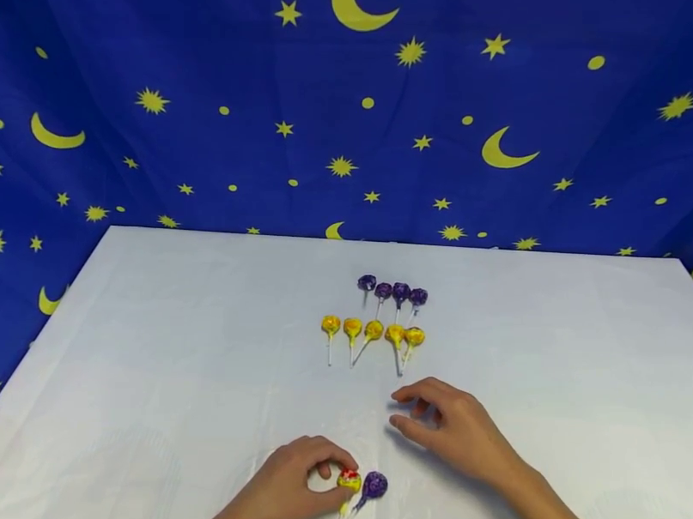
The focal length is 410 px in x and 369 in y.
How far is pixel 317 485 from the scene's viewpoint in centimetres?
46.7

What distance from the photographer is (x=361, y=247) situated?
0.733 meters

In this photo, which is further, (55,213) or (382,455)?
(55,213)

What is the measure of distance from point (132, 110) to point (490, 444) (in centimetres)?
60.9

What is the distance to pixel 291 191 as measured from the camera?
638 mm

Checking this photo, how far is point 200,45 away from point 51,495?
60.7 centimetres

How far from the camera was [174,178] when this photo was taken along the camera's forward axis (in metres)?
0.617

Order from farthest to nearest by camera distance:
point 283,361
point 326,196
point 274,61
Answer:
1. point 326,196
2. point 283,361
3. point 274,61

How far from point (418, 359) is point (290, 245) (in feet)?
1.029

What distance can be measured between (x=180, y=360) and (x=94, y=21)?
0.476 meters

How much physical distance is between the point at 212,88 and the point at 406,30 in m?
0.238

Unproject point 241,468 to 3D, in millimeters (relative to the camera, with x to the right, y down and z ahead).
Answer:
(-126, 278, 472)

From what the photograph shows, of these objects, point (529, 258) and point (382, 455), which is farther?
point (529, 258)

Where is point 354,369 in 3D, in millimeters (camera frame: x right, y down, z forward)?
(10, 170, 564)

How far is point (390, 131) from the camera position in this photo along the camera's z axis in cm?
55.0

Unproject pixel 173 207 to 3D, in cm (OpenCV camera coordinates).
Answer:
(-30.2, -10.1, 68.3)

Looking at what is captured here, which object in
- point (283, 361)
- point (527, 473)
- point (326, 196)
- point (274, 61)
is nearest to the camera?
point (527, 473)

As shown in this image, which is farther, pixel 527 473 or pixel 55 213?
pixel 55 213

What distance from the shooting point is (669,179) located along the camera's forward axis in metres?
0.612

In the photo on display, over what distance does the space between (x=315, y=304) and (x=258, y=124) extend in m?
0.303

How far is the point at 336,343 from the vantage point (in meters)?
0.585

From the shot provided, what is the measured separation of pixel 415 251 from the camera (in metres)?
0.723

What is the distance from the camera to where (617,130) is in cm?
53.2
